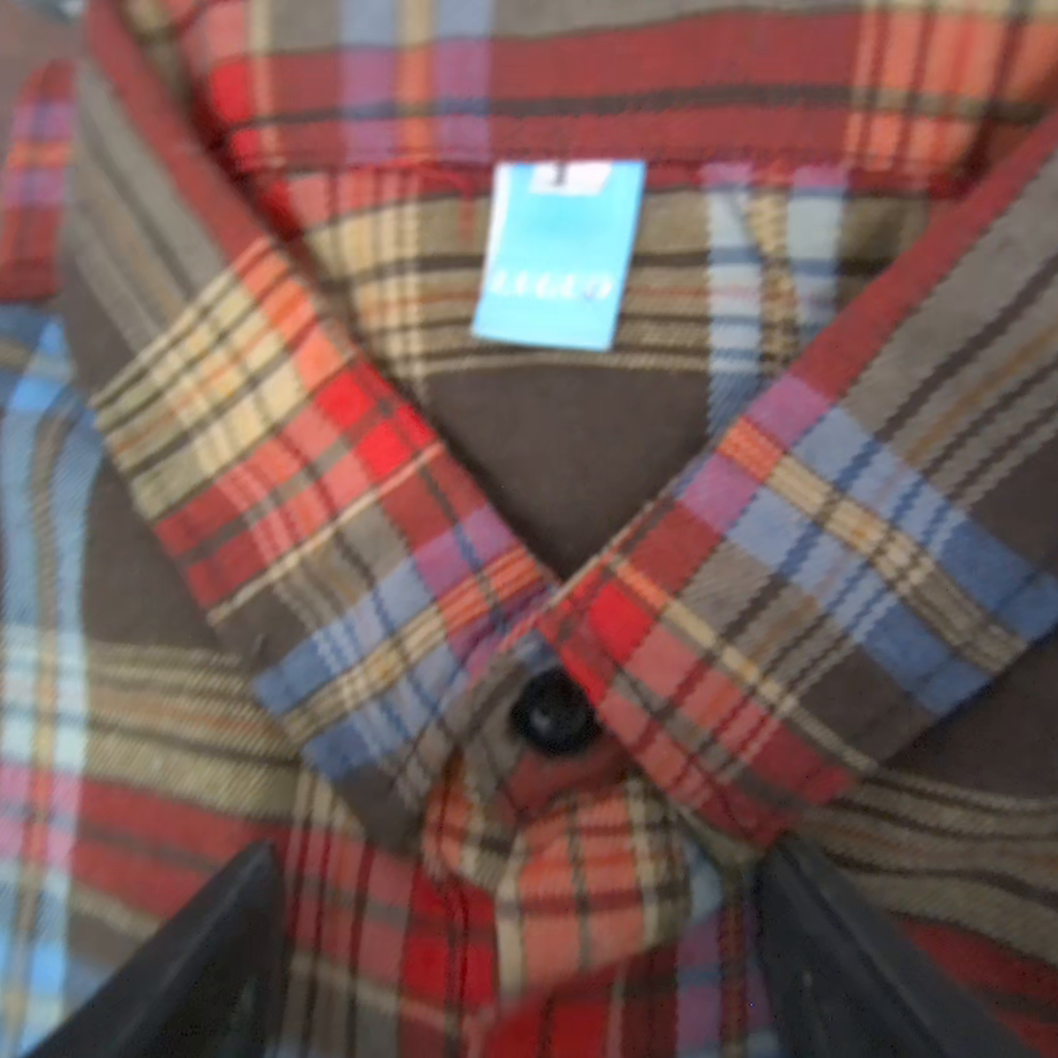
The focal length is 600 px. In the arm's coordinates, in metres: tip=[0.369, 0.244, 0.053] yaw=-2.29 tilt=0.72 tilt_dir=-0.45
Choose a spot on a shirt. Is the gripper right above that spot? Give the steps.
Shirt: at (542, 516)
Where the gripper would land: (481, 869)
Gap right in the image ~ 0.011 m
Gap up in the image ~ 0.052 m
Image right, in the arm's axes = (cos(yaw), sin(yaw)) = (cos(-2.29), sin(-2.29)) = (-0.659, -0.752)
Image up, in the arm's axes = (-sin(yaw), cos(yaw)) = (0.752, -0.659)
Move = gap right * image right + gap up * image up = 0.011 * (-0.659, -0.752) + 0.052 * (0.752, -0.659) = (0.032, -0.043) m
Goal = tip + move = (0.369, 0.244) + (0.032, -0.043) = (0.401, 0.201) m
Distance to move = sqrt(0.032**2 + (-0.043)**2) = 0.054 m
Lined up (within 0.02 m)? 0.054 >= 0.02, so no
